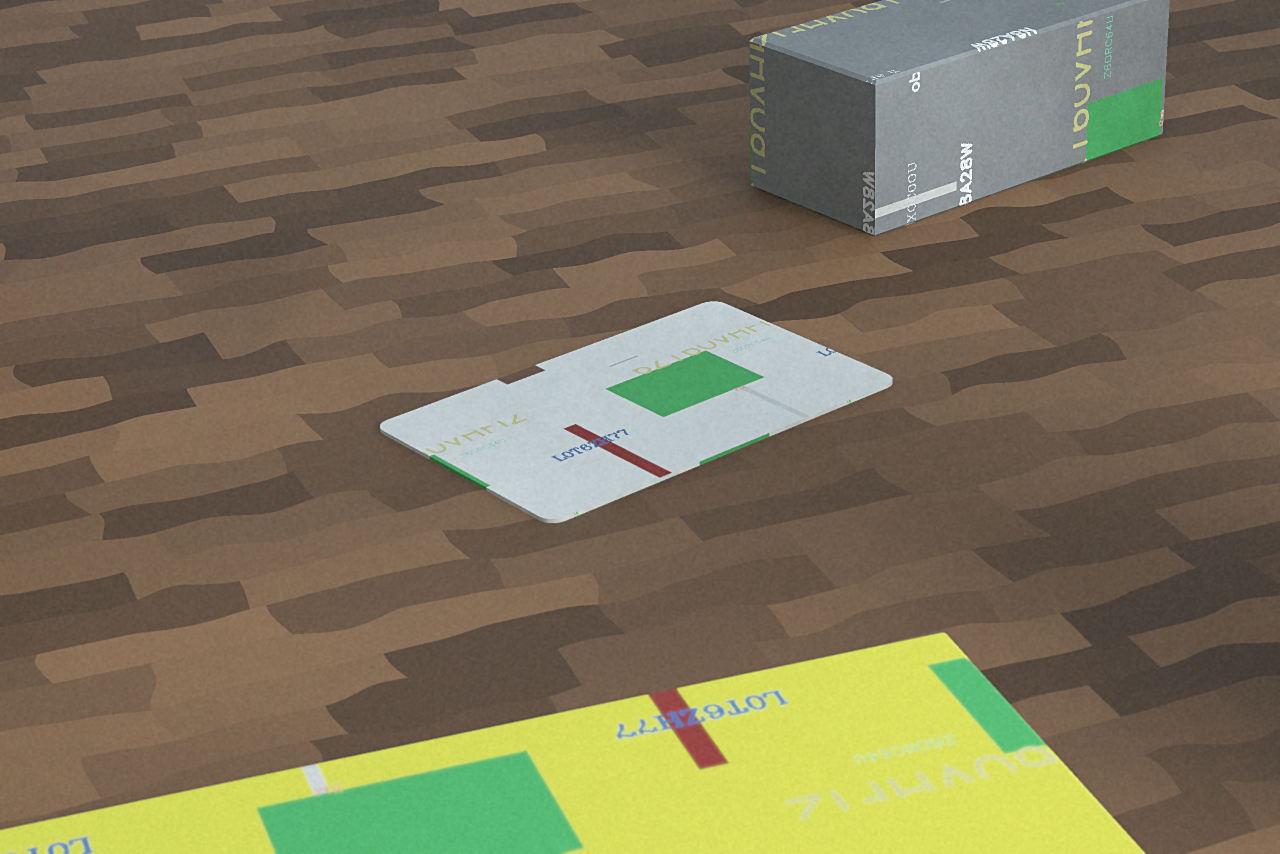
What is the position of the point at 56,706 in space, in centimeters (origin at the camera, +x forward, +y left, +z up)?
(45.4, 9.3, -4.4)

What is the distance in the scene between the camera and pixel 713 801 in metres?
0.317

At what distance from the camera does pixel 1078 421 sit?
1.755ft

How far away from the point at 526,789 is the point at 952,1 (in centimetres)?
36.7

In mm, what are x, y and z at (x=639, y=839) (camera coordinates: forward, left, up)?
(311, 0, -45)

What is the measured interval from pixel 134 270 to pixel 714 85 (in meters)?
0.168

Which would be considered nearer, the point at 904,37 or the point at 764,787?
the point at 764,787

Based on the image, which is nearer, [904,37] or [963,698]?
[963,698]

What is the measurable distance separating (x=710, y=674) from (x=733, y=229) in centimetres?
18.8

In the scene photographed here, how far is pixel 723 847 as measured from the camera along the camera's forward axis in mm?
309

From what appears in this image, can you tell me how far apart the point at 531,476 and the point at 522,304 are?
0.080 m

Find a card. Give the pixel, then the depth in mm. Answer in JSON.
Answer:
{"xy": [633, 409], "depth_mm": 544}

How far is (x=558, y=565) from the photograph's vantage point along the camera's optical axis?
0.491 meters

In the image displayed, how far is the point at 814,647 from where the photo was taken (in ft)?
1.521

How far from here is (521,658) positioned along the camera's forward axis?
46.3 centimetres

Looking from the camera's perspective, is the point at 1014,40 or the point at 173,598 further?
the point at 1014,40

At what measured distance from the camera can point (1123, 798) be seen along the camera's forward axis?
42.2 cm

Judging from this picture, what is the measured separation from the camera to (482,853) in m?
0.309
